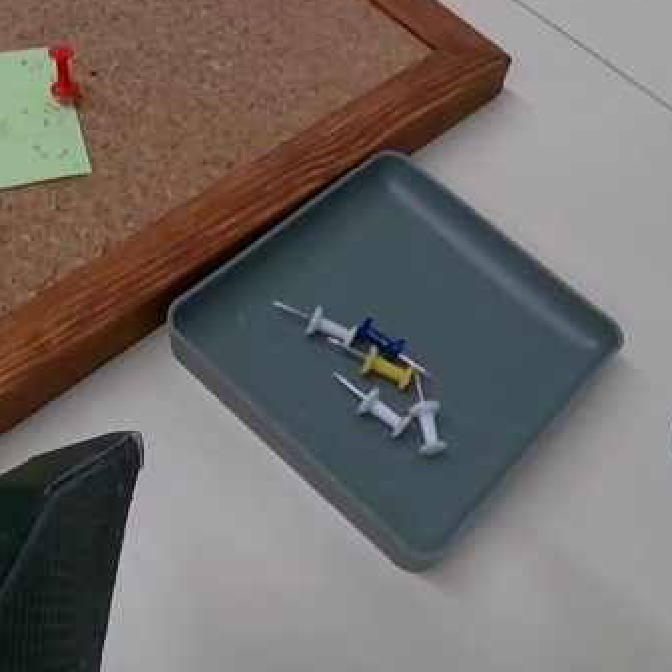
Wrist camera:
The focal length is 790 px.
Prompt: If this photo were flipped top to bottom, would the white pin appear to the left or right of the red pushpin?
Response: right

Prompt: For the white pin to have a smaller x coordinate than the red pushpin, which way must the x-axis increase across the image: left or right?
Response: left

Prompt: Counting pixel rows from the top of the image, which of the white pin or the red pushpin has the lower row index?
Response: the red pushpin

